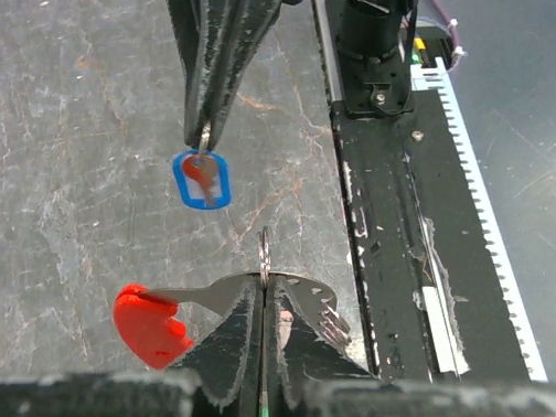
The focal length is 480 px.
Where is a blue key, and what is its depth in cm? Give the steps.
Position in the image: (200, 169)
Edges: (177, 182), (227, 177)
Size in the image = sqrt((227 - 177)**2 + (182 - 177)**2) = 50 px
Physical size ~ 2.0 cm
Distance = focal length * physical size / size in the image = 480 * 2.0 / 50 = 19.2 cm
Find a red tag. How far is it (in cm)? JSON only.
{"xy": [151, 332], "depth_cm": 17.9}
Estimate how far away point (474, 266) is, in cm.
40.1
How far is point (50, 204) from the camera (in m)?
0.436
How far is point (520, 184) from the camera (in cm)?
44.1
